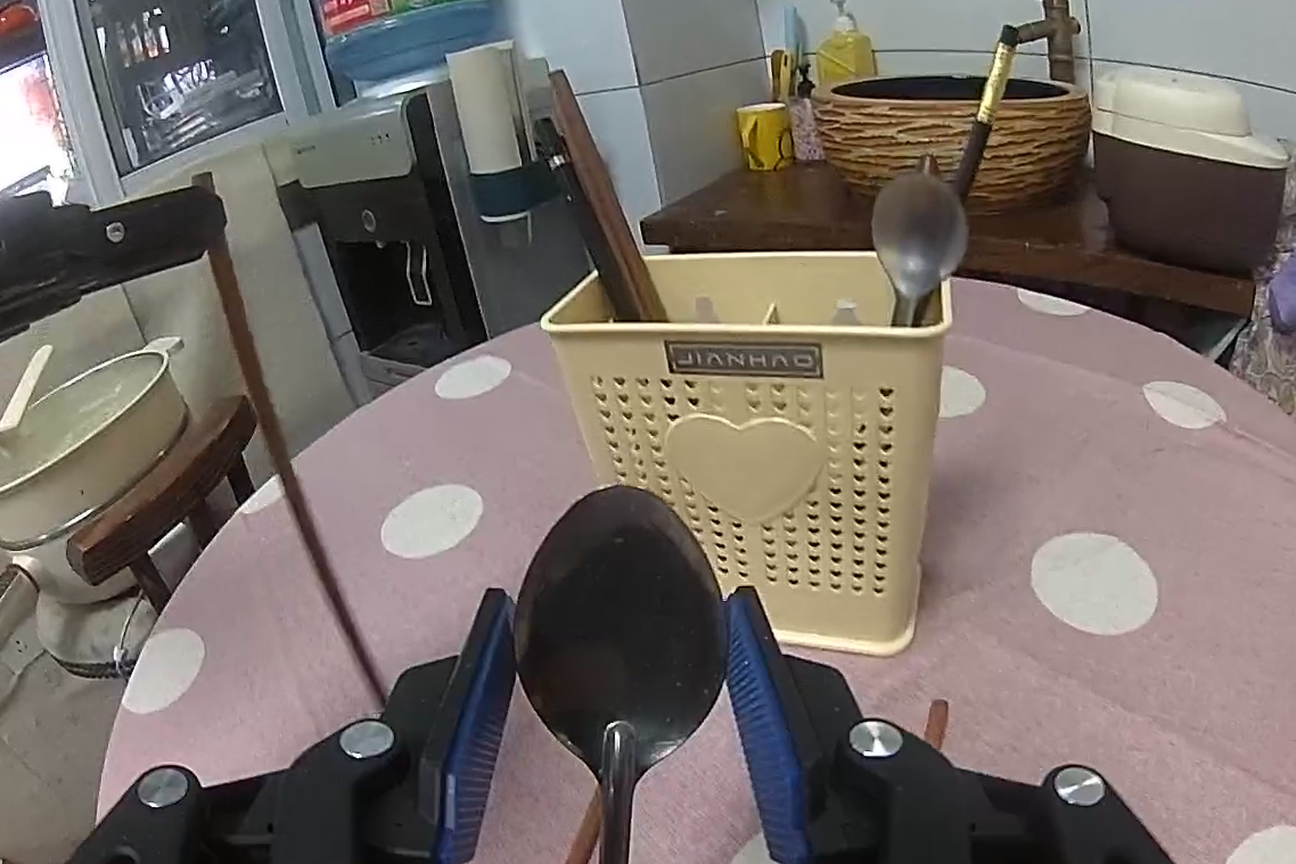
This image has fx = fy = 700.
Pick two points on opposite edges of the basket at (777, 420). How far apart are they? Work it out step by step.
True size ≈ 13.2 cm
Edge pixels: (578, 419), (931, 461)
Apparent size = √((931 - 578)² + (461 - 419)²) = 355 px
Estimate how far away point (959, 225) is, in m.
0.210
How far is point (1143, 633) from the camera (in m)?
0.243
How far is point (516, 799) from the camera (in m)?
0.255
